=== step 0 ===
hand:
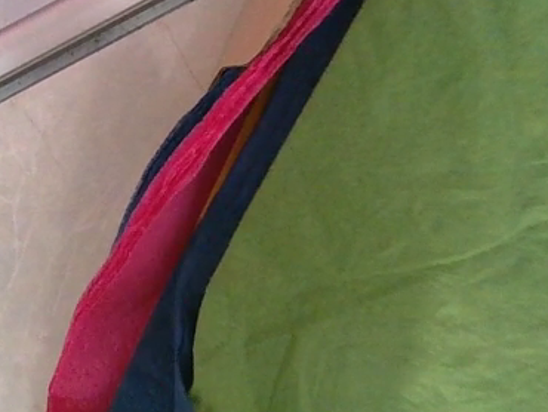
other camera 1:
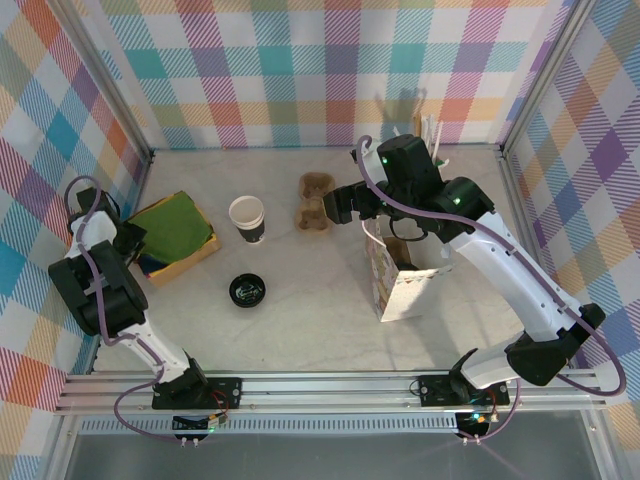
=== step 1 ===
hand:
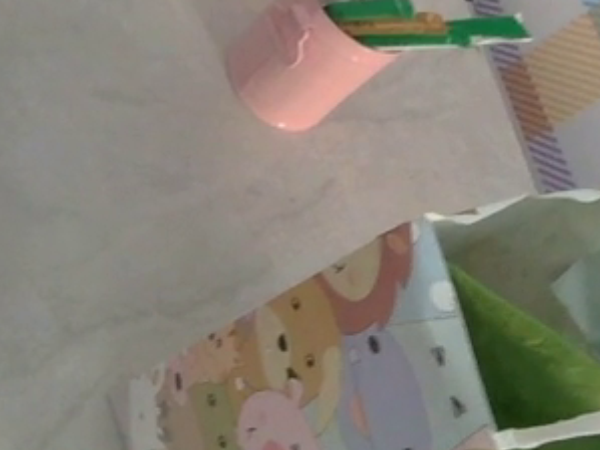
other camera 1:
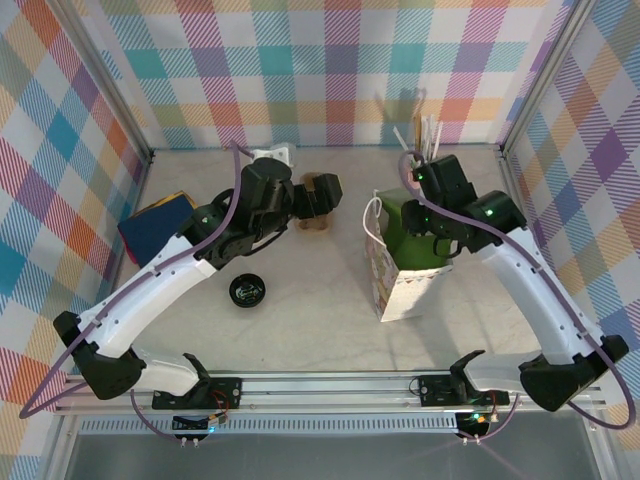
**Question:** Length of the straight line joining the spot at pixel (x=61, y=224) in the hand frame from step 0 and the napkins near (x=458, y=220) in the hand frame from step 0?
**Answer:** They're about 8.7 centimetres apart.

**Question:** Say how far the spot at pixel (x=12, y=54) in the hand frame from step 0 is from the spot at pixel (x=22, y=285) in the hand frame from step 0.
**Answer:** 5.7 centimetres or so.

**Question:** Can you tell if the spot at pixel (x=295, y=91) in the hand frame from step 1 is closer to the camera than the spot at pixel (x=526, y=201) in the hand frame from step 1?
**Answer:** no

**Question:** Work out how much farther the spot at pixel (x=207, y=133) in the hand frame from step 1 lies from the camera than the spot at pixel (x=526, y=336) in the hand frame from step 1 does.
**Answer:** The spot at pixel (x=207, y=133) in the hand frame from step 1 is farther by 29.7 centimetres.

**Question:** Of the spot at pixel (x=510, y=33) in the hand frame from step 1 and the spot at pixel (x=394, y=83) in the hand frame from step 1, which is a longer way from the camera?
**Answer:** The spot at pixel (x=394, y=83) in the hand frame from step 1 is farther.

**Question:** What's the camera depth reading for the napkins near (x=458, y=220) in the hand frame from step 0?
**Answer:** Close to 10.4 centimetres.

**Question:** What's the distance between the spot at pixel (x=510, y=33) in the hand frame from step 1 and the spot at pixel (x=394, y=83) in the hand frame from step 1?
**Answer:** Estimated: 25.3 centimetres.

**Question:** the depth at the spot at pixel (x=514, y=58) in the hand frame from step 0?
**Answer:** Depth: 10.0 centimetres.

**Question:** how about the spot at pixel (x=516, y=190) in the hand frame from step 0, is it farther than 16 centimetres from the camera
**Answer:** no

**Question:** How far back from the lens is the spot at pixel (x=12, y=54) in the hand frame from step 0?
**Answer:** About 13.8 centimetres.

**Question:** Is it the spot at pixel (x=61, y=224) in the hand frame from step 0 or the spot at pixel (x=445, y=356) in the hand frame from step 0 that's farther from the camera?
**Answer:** The more distant is the spot at pixel (x=61, y=224) in the hand frame from step 0.

